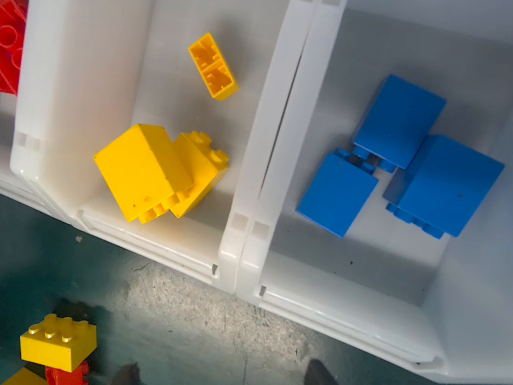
If a laser pointer's dot moved from the studs-up blue brick at (404, 113) to the yellow brick at (60, 340) on a screen displaying this picture, would it travel right or left?
Answer: Left.
If a bug swapped left and right in a detector, which object would it wrongly call the left one, the yellow brick at (60, 340) or the studs-up blue brick at (404, 113)?
Answer: The studs-up blue brick.
Rejecting the object shown lower in the frame, which of the yellow brick at (60, 340) or the studs-up blue brick at (404, 113) would be chosen?
Answer: The studs-up blue brick.
